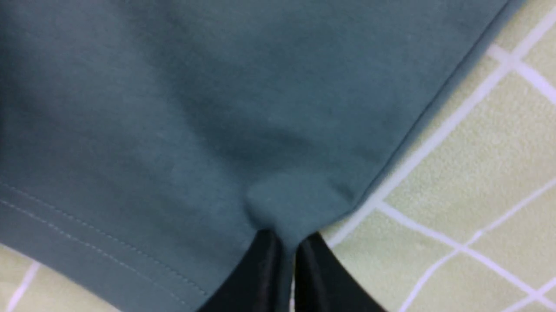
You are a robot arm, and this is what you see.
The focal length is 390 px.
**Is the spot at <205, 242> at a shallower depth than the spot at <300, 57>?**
No

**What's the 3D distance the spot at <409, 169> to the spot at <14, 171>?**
11.7 centimetres

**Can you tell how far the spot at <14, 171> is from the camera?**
11.7 centimetres

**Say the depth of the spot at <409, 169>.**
11.4 centimetres

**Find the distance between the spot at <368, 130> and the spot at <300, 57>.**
2.7 centimetres

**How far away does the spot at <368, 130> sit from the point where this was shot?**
10.8 centimetres

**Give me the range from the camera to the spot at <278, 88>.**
10.4 centimetres

